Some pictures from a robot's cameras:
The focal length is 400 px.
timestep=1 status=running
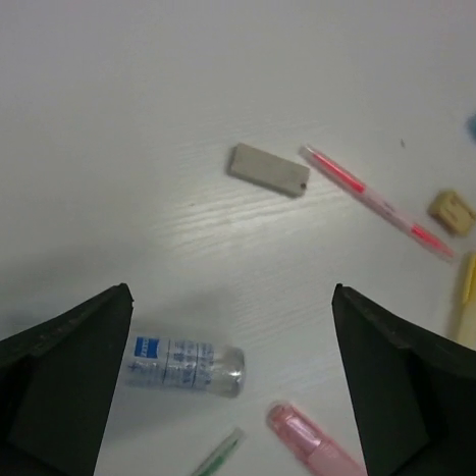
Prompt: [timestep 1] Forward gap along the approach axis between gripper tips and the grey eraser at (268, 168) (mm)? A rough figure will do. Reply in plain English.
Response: Along where the gripper points, the separation between its tips and the grey eraser at (268, 168) is 136 millimetres.

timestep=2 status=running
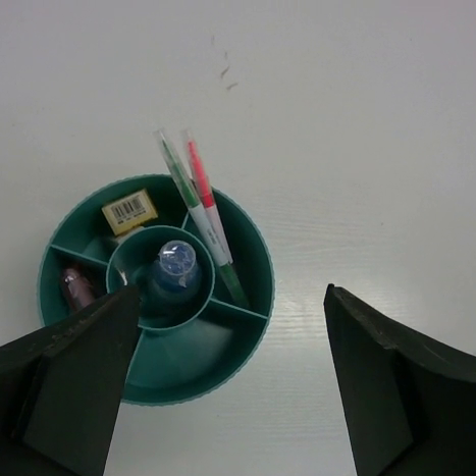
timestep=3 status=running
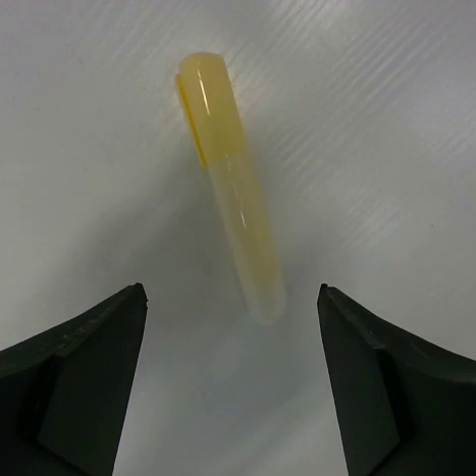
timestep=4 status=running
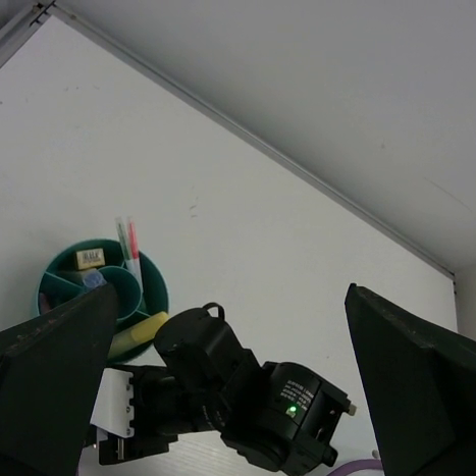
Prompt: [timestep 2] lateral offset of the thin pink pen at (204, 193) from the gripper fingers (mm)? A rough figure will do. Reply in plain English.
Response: I need to move sideways to line up with the thin pink pen at (204, 193), and the move is 23 millimetres to the left.

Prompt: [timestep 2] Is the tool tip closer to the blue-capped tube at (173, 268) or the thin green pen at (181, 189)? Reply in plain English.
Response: Of the blue-capped tube at (173, 268) and the thin green pen at (181, 189), the one with less distance to the fingertips is the blue-capped tube.

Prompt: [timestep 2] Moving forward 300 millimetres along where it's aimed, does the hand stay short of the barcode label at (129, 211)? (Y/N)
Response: N.

